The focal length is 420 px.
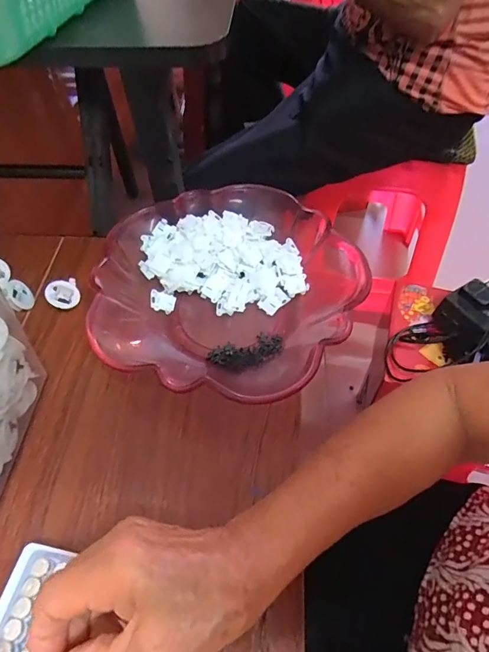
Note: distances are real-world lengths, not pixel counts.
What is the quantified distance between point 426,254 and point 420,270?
4.6 centimetres

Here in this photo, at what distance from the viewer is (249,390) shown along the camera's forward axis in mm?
349

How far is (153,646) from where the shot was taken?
186mm

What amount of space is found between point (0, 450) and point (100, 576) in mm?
194

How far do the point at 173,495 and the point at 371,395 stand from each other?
0.700m

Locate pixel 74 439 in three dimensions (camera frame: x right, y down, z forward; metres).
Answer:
(-0.150, 0.101, 0.371)

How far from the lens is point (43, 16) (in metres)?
0.325

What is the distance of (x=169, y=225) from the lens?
45.5 centimetres

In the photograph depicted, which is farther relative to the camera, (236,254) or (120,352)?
(236,254)

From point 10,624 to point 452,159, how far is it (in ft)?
2.657

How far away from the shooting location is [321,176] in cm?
68.8

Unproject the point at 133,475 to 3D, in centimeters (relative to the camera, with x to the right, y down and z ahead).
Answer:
(-9.3, 12.5, 35.0)

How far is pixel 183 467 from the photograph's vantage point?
35.4 cm

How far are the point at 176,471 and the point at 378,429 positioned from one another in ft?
0.557

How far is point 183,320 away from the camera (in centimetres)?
42.8

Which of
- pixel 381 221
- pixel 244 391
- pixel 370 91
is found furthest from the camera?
pixel 381 221

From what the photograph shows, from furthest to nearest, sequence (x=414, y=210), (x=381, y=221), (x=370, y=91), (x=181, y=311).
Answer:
(x=381, y=221) > (x=414, y=210) > (x=370, y=91) > (x=181, y=311)

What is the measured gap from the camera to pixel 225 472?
34.8 cm

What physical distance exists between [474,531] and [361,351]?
70.3 centimetres

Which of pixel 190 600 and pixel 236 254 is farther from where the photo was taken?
pixel 236 254

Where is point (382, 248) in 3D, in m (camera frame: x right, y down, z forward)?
(0.453, -0.252, 1.369)

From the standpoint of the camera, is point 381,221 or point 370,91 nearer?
point 370,91

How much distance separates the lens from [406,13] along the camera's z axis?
0.530 meters
